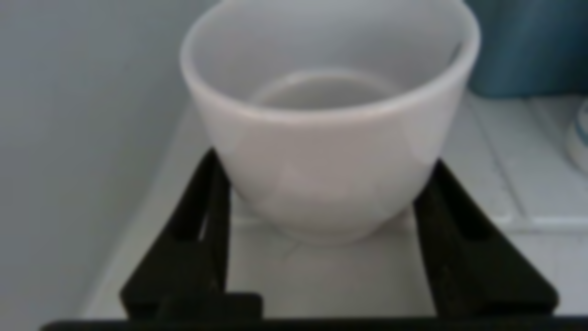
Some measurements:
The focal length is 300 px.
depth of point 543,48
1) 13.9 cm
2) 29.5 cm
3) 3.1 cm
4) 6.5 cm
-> 1
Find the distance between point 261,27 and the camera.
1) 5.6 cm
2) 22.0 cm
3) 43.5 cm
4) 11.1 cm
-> 4
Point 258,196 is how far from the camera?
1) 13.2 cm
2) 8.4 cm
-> 2
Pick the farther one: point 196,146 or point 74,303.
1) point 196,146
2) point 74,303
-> 1
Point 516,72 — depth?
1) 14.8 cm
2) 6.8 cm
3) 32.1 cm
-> 1
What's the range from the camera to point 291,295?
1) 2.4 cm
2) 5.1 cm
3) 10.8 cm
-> 3
